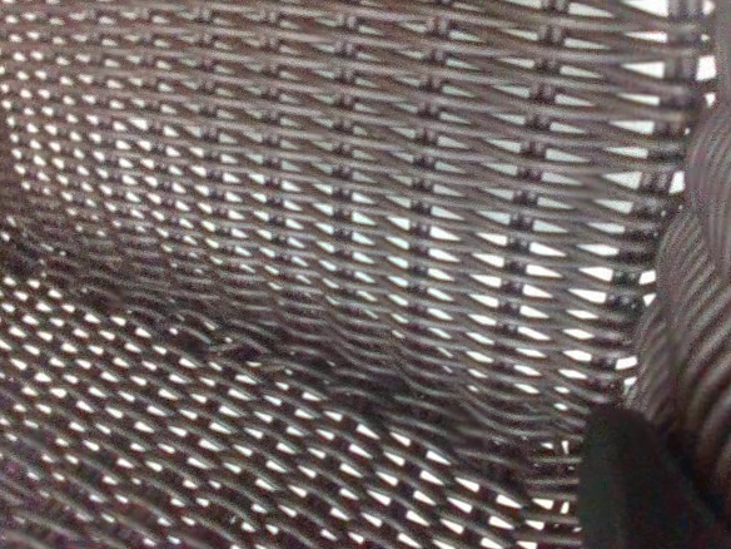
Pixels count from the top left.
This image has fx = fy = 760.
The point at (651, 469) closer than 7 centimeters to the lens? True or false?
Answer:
false
